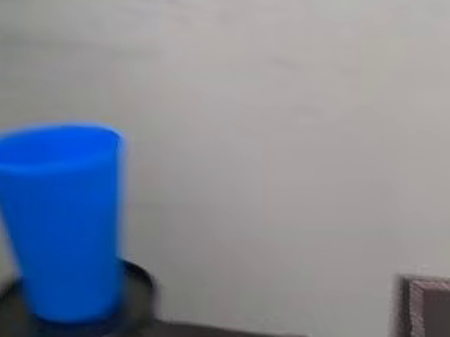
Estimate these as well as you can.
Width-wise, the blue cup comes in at 4.9 centimeters.
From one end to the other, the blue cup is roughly 9.4 centimeters.
